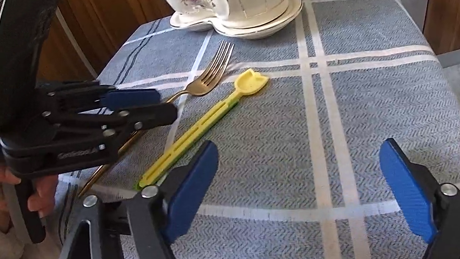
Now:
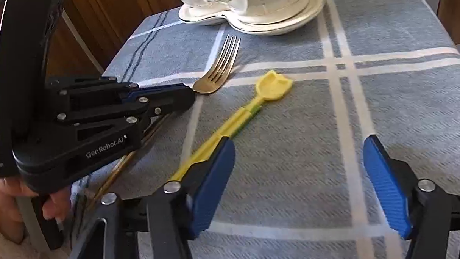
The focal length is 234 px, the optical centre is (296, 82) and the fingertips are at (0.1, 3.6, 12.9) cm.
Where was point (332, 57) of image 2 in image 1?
[307, 57]
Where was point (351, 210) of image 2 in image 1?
[315, 193]
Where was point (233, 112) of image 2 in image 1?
[213, 105]
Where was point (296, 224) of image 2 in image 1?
[264, 205]
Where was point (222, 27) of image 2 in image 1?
[209, 33]
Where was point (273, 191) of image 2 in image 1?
[244, 175]
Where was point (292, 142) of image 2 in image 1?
[264, 131]
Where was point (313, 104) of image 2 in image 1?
[286, 98]
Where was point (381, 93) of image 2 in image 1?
[351, 87]
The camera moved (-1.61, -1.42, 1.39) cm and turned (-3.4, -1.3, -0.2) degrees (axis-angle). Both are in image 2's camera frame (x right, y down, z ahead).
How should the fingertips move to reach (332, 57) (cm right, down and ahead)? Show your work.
Match in image 1: (307, 57)
Lens distortion: too large to triangulate
Depth by eye: about 19.3 cm
Right of the camera = (x - centre x) * depth / focal length = (332 - 296) * 19.3 / 234 = 3.0 cm
Down from the camera = (y - centre y) * depth / focal length = (57 - 82) * 19.3 / 234 = -2.1 cm
From the fingertips = (right, down, depth) - fingertips = (3.0, -2.1, 19.3) - (0.1, 3.6, 12.9) = (2.9, -5.7, 6.4) cm
Is that point where the fingertips would close? no
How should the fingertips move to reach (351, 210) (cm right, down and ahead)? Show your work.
Match in image 1: (315, 193)
Lens distortion: too large to triangulate
Depth by eye: about 11.1 cm
Right of the camera: about 3.0 cm
Down from the camera: about 7.0 cm
From the fingertips = (right, down, depth) - fingertips = (3.0, 7.0, 11.1) - (0.1, 3.6, 12.9) = (2.9, 3.4, -1.8) cm
Is that point where the fingertips would close? no
